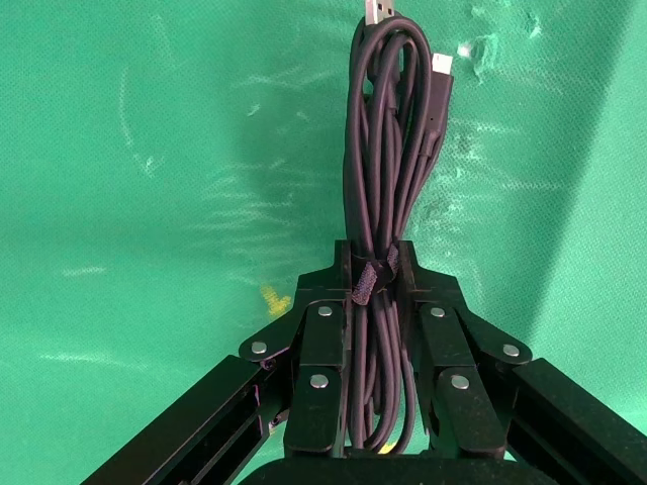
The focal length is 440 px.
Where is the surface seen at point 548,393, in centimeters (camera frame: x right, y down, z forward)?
(4.8, 3.2, 9.0)

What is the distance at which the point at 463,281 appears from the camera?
0.18m

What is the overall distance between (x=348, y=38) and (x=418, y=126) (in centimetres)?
4.8

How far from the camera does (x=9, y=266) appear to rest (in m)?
0.20

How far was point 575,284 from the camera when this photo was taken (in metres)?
0.18

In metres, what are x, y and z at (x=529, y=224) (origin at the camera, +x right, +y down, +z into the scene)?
(0.085, -0.007, 0.177)

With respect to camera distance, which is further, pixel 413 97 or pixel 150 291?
pixel 150 291

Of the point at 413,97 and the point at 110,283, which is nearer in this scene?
the point at 413,97

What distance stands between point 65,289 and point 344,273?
13.2 centimetres

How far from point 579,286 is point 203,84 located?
17.6 centimetres

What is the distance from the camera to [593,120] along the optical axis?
6.50 inches

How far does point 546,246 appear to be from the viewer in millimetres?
178

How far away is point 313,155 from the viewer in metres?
0.18

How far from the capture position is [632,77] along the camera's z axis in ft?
0.53

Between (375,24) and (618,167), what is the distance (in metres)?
0.11

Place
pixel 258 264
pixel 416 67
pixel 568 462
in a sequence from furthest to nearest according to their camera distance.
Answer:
pixel 258 264 > pixel 416 67 > pixel 568 462

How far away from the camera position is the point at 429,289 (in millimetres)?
130
